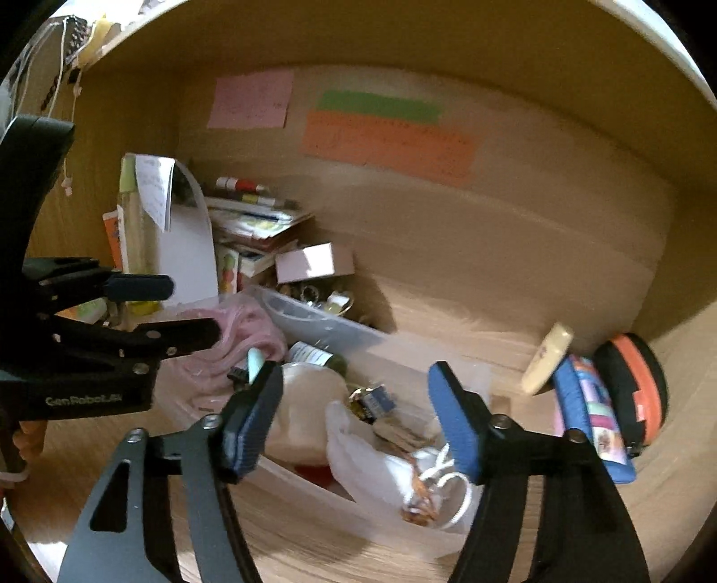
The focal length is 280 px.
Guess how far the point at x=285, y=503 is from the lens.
16.2 centimetres
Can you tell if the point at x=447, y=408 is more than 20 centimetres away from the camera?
no
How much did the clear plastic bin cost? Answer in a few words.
Can't tell from the photo.
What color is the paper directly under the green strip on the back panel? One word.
Orange
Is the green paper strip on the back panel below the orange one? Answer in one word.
No
